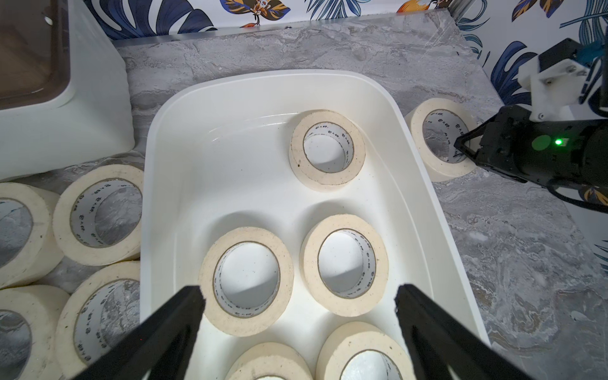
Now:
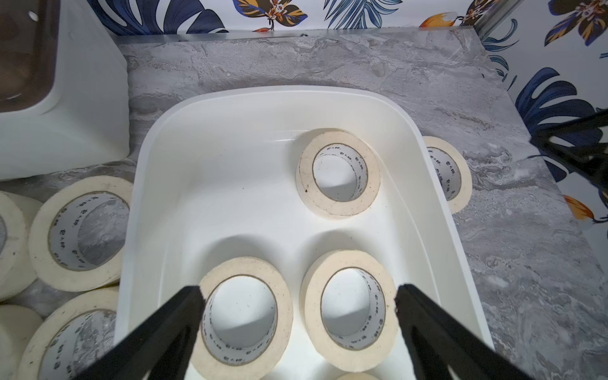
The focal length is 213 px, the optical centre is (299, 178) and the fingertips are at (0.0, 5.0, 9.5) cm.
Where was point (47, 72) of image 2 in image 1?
[64, 69]
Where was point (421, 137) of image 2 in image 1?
[399, 112]
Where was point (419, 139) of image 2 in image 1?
[397, 114]
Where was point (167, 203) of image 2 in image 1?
[174, 184]
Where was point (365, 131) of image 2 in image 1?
[349, 110]
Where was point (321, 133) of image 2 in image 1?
[309, 114]
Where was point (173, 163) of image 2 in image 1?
[176, 149]
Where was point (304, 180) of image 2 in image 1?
[296, 156]
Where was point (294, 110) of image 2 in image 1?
[283, 94]
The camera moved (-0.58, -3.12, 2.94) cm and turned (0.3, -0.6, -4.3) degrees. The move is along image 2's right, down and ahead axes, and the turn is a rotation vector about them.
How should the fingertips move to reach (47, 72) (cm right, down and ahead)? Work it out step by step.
In image 1: (64, 69)
Lens distortion: small
With the camera's turn undone = (64, 69) rotated by (-0.3, 0.6, 4.3) degrees = (78, 55)
Shift in x = 78 − 47 = 31 px
Pixels from centre = 78 − 299 = -221 px
Depth = (focal length × move right − pixels from centre × move ahead) ÷ shift = (213 × (-0.58) − (-221) × 2.94) ÷ 31 = (-123.54 − (-649.74)) ÷ 31 = 526.2 ÷ 31 = 17.0 cm
Right of the camera ≈ -20.2 cm
Down from the camera ≈ -7.9 cm
From the fingertips = (right, down, depth) − fingertips = (-20.2, -7.9, 17.0) − (0.0, 5.0, 9.5) = (-20.2, -12.9, 7.5) cm
Is that point where the fingertips would close? no
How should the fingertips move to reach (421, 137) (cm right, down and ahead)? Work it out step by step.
In image 1: (399, 112)
Lens distortion: small, but non-square pixels can throw off triangulation
Depth by eye ≈ 26.6 cm
Right of the camera ≈ 15.2 cm
Down from the camera ≈ -4.7 cm
From the fingertips = (right, down, depth) − fingertips = (15.2, -4.7, 26.6) − (0.0, 5.0, 9.5) = (15.2, -9.7, 17.1) cm
Is that point where the fingertips would close? no
